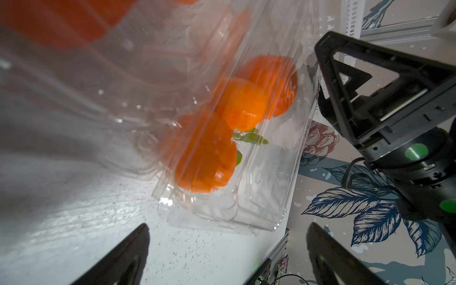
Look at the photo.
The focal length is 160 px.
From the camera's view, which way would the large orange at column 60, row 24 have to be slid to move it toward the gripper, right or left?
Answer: Right.
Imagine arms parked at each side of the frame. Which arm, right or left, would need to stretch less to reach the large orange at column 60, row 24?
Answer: Left.
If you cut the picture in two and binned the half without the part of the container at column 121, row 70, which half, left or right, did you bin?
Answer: Right.
